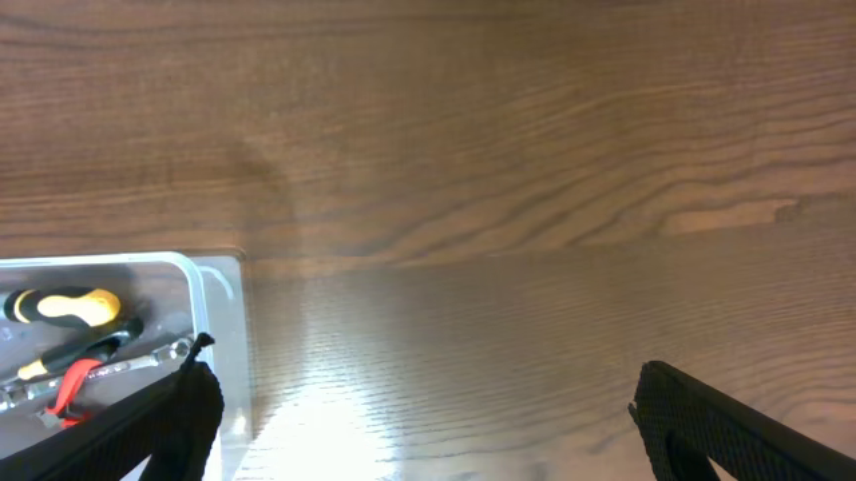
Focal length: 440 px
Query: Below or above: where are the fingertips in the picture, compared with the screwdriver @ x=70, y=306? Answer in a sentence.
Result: In the picture, the fingertips are below the screwdriver @ x=70, y=306.
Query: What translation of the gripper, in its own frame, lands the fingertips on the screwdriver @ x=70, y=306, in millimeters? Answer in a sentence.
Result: Using the gripper's own axes, the move from the fingertips to the screwdriver @ x=70, y=306 is 263 mm to the left, 107 mm down and 194 mm forward.
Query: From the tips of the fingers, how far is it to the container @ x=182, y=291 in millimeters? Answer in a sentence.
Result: From the fingertips, the distance to the container @ x=182, y=291 comes to 321 mm.
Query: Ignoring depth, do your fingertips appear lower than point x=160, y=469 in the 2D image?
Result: No.
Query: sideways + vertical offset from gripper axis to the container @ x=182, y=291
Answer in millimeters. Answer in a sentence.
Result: The alignment correction needed for the container @ x=182, y=291 in the end effector's frame is 197 mm to the left and 113 mm down.
